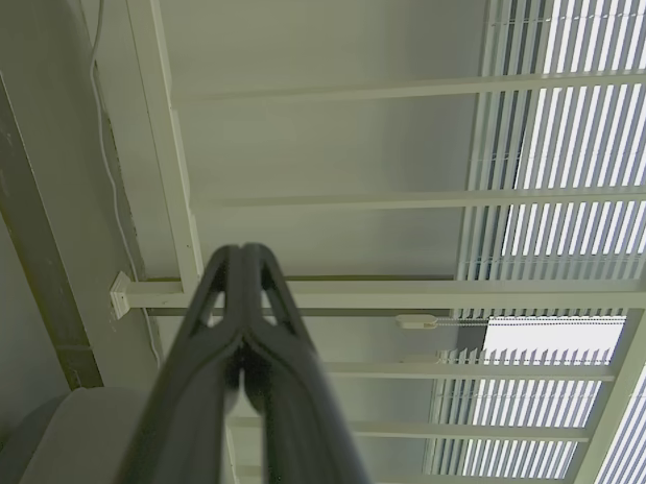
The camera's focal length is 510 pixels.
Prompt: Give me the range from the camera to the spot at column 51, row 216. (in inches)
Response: approx. 28in

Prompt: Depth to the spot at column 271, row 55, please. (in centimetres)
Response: approx. 96cm

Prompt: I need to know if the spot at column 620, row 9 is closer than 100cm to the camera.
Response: yes

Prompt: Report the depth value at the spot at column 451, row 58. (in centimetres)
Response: approx. 98cm

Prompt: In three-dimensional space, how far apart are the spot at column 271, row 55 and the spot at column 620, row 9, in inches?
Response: approx. 22in

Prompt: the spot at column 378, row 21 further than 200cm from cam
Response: no

